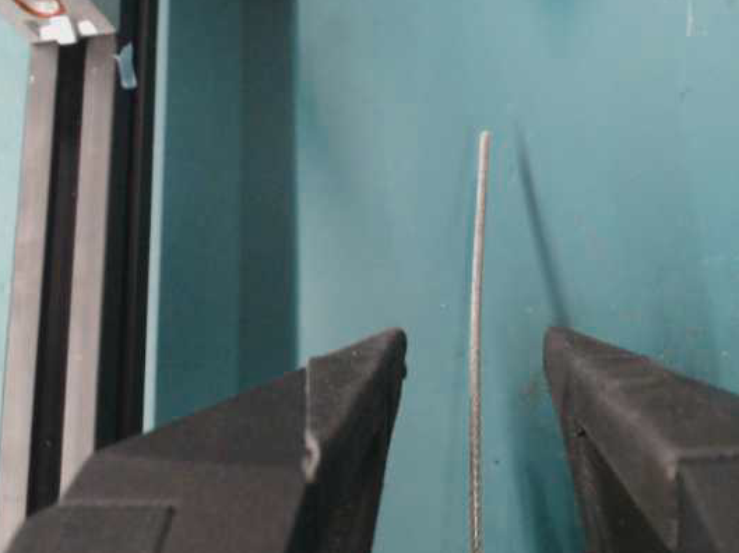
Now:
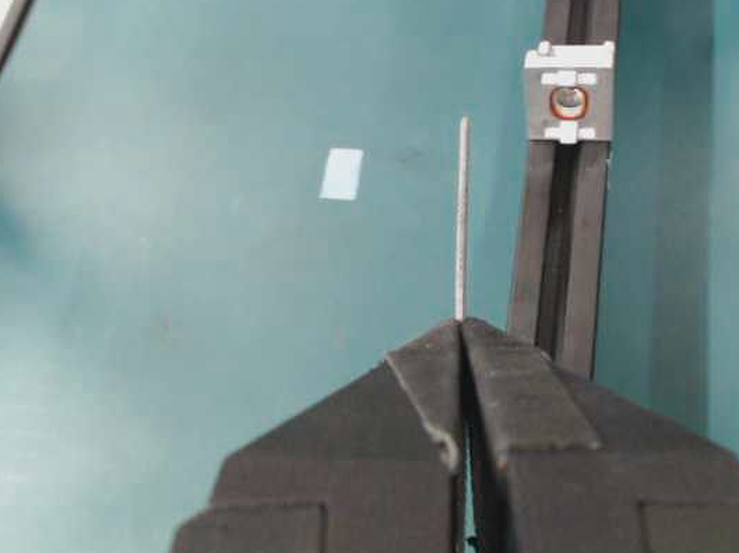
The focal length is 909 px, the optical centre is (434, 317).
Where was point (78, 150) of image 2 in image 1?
out of view
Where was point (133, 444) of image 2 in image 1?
out of view
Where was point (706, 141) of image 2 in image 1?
[288, 3]
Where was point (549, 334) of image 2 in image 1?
[65, 270]
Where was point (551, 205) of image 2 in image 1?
[63, 118]
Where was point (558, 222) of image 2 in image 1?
[74, 137]
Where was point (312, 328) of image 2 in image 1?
out of view
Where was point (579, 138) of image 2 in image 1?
[80, 36]
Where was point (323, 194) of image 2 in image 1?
out of view
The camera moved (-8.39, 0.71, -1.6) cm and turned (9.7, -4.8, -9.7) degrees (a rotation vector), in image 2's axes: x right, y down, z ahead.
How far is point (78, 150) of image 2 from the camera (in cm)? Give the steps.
In image 1: out of view, so can't triangulate
Depth by eye ≈ 29.1 cm
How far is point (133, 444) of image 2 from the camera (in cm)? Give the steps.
In image 1: out of view, so can't triangulate
Depth by eye ≈ 24.5 cm
